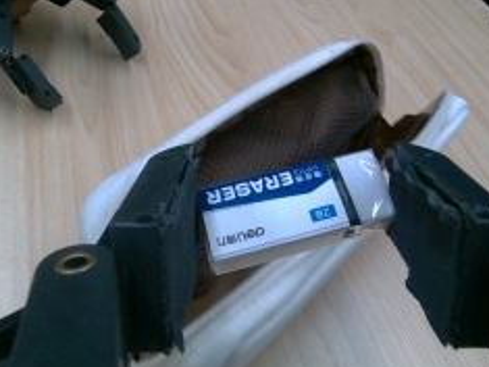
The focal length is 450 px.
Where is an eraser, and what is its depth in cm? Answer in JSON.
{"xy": [290, 209], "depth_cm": 9.3}
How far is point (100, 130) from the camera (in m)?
0.32
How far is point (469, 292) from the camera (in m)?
0.07
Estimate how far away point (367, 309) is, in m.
0.26
